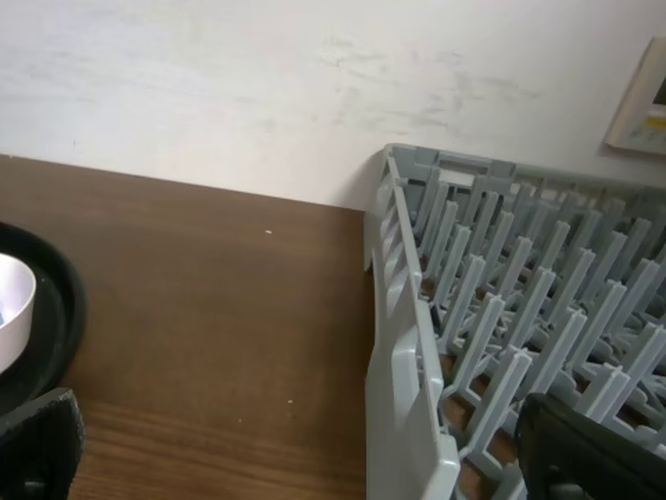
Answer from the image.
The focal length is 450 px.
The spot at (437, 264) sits 20.0 inches from the camera.
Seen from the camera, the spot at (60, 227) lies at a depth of 18.0 inches.
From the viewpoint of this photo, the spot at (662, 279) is 19.7 inches away.
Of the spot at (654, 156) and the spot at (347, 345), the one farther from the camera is the spot at (654, 156).
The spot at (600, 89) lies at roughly 21.6 inches from the camera.
